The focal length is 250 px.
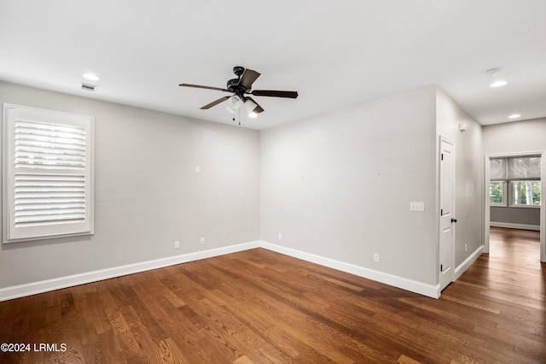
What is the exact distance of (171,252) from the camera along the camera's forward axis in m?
4.58

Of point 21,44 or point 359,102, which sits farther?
point 359,102

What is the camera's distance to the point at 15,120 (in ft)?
10.6

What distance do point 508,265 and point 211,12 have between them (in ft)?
20.4

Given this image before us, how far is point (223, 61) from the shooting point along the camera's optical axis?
8.74ft

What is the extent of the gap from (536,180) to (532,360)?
875 cm

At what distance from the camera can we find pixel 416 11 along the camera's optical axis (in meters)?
1.89

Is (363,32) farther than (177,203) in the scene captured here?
No

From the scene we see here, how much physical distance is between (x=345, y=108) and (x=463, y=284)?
3.27 m

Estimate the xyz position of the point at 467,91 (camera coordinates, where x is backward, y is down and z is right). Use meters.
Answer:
(-3.47, -1.27, 2.74)

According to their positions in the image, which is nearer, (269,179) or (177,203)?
(177,203)

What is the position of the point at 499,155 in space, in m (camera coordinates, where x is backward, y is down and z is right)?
(-5.20, -0.57, 4.78)

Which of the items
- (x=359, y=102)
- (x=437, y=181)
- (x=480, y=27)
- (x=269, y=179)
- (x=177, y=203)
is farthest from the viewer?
(x=269, y=179)

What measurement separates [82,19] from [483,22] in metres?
3.25

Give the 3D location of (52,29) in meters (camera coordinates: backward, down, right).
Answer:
(-2.13, -1.32, -1.91)

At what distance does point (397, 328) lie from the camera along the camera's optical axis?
8.27 feet

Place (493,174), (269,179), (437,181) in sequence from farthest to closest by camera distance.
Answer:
(493,174)
(269,179)
(437,181)

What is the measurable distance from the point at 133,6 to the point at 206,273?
12.0 ft

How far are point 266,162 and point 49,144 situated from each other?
3.82 metres

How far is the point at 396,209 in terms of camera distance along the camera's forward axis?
3.61 metres

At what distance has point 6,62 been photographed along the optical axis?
271 cm

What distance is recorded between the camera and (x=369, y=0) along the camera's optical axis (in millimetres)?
1770

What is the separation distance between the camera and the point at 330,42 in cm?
230
